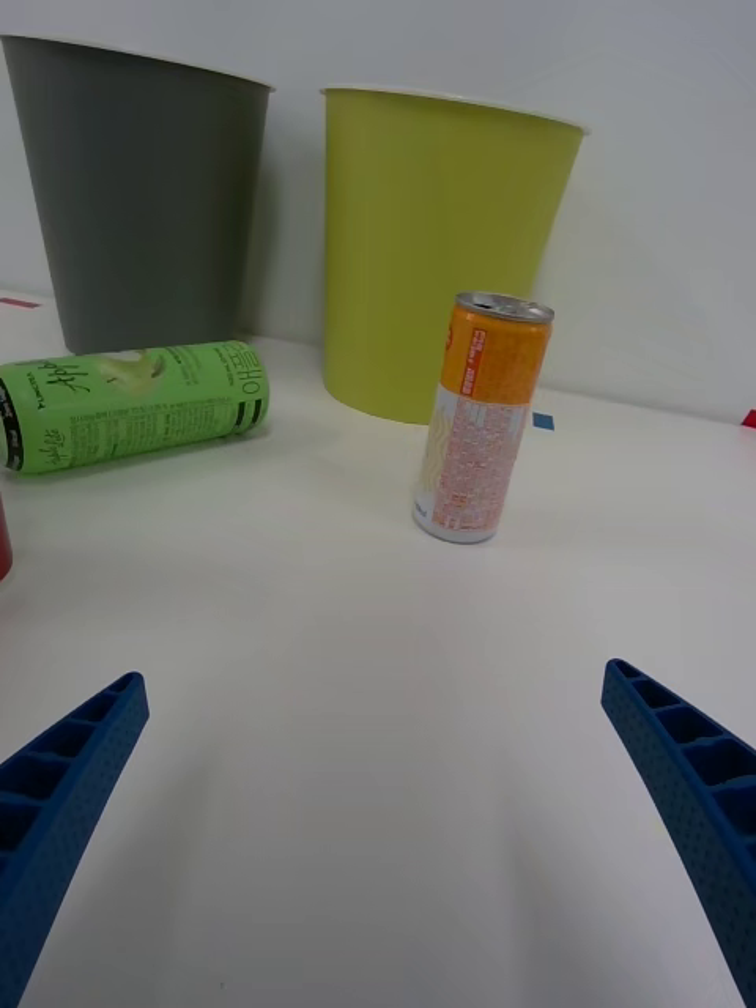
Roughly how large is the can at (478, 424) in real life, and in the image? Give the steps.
Physical size ≈ 13.9 cm
Edges: (452, 542), (507, 296)
Apparent size = √((507 − 452)² + (542 − 296)²) = 252 px
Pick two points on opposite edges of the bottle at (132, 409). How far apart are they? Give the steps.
Physical size ≈ 6.2 cm
Edges: (125, 353), (138, 455)
Apparent size = √((138 − 125)² + (455 − 353)²) = 103 px
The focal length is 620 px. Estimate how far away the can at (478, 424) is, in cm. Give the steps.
Depth = focal length × physical size ÷ apparent size = 620 × 13.9 ÷ 252 = 34.2 cm
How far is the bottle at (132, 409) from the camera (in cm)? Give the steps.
Depth = focal length × physical size ÷ apparent size = 620 × 6.2 ÷ 103 = 37.3 cm
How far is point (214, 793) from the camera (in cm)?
20.6
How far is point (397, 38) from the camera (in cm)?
53.0
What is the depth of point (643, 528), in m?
0.41
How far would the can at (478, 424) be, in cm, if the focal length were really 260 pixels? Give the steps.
Depth = focal length × physical size ÷ apparent size = 260 × 13.9 ÷ 252 = 14.3 cm
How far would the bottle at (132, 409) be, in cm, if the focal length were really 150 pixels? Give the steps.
Depth = focal length × physical size ÷ apparent size = 150 × 6.2 ÷ 103 = 9.0 cm
